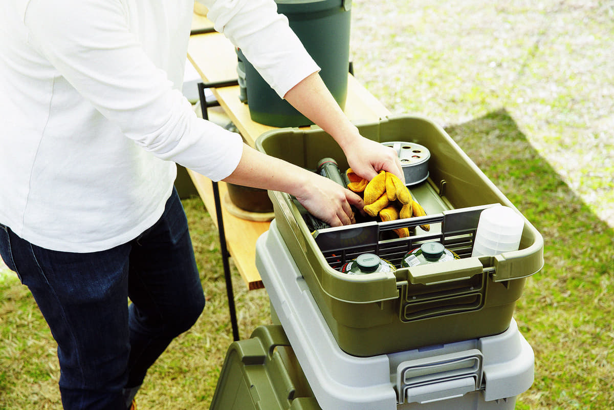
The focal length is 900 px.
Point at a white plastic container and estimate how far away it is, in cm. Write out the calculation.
Position in the image: (497, 231)
Edge pixels: (475, 255), (515, 211)
Apparent size = sqrt((515 - 475)^2 + (255 - 211)^2) = 59 px
Actual size: about 10.5 cm
Distance from the camera = focal length * actual size / apparent size = 900 * 10.5 / 59 = 160.2 cm
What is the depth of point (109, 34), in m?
1.451
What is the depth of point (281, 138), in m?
1.964
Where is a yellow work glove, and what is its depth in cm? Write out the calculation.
Position in the image: (387, 199)
Edge pixels: (346, 171), (430, 227)
Apparent size = sqrt((430 - 346)^2 + (227 - 171)^2) = 101 px
Actual size: about 19.1 cm
Distance from the camera = focal length * actual size / apparent size = 900 * 19.1 / 101 = 170.2 cm
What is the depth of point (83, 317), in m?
1.808
